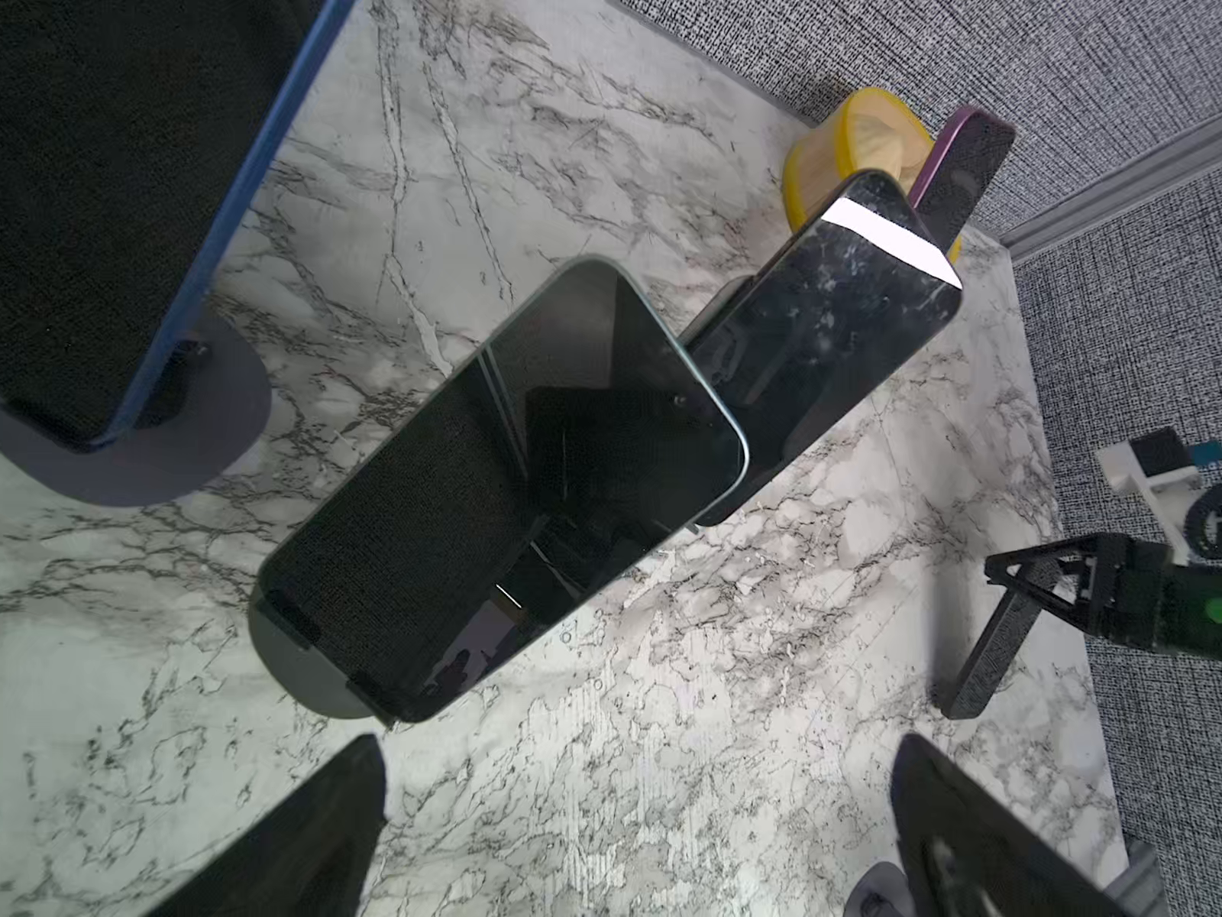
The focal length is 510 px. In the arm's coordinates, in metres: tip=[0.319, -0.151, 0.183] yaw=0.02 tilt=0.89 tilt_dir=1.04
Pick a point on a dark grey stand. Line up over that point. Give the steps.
Dark grey stand: pixel (158, 463)
Going straight down, the gripper lands at: (430, 670)
Gap right in the picture: about -0.106 m
Gap up in the picture: about 0.077 m
Picture right, in the arm's axes = (cos(yaw), sin(yaw)) = (cos(0.02), sin(0.02)) = (1.000, 0.020)
Picture up, in the arm's axes = (-sin(yaw), cos(yaw)) = (-0.020, 1.000)
Move = gap right * picture right + gap up * picture up = -0.106 * (1.000, 0.020) + 0.077 * (-0.020, 1.000) = (-0.108, 0.075) m
Goal = tip + move = (0.319, -0.151) + (-0.108, 0.075) = (0.211, -0.076) m
Distance to move = sqrt((-0.108)^2 + 0.075^2) = 0.131 m
Lined up to begin with (within 0.02 m)? 0.131 >= 0.02, so no
